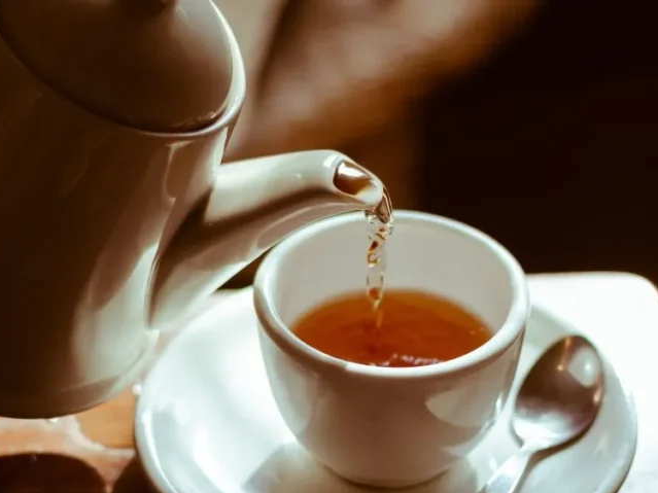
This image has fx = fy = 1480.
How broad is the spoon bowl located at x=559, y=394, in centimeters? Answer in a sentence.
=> To fit around the spoon bowl located at x=559, y=394, the fingers should spread 2.6 centimeters.
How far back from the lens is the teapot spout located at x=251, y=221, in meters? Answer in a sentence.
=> Looking through the camera, the teapot spout located at x=251, y=221 is about 0.437 meters away.
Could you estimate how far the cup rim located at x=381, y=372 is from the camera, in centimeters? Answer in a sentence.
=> The camera sees the cup rim located at x=381, y=372 at a depth of 42.8 centimeters.
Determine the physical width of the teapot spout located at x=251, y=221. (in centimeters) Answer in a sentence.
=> A grasp on the teapot spout located at x=251, y=221 requires a jaw opening of about 2.8 centimeters.
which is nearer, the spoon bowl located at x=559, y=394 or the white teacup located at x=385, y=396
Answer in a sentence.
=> Of the two, the spoon bowl located at x=559, y=394 and the white teacup located at x=385, y=396, the one nearest the camera is the white teacup.
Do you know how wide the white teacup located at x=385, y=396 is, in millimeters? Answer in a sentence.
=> The span of the white teacup located at x=385, y=396 from edge to edge is 84 millimeters.
